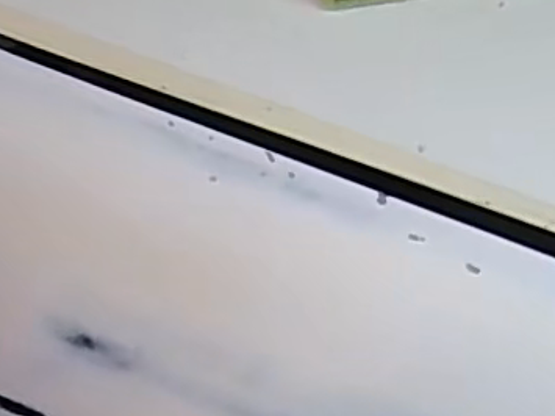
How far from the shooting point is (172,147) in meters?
0.319

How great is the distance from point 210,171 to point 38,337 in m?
0.087

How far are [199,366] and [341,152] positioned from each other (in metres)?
0.087

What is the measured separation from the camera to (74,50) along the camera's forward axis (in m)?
0.348

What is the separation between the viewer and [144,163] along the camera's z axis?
1.049 feet

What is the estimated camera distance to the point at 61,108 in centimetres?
33.5

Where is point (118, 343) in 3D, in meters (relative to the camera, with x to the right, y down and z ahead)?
(-0.053, 0.046, 0.323)

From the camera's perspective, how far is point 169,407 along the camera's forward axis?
1.045 ft

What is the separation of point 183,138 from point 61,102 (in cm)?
4.9

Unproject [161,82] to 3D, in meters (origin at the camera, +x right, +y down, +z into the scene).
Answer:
(-0.042, -0.047, 0.335)

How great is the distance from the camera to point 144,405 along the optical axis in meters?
0.323

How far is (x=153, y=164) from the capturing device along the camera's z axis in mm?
319

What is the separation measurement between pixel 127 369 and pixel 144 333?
0.58 inches

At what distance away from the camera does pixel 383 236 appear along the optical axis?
0.970 feet

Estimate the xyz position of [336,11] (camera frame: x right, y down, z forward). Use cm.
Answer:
(2.4, -7.9, 35.5)

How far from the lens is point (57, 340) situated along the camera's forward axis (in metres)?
0.333
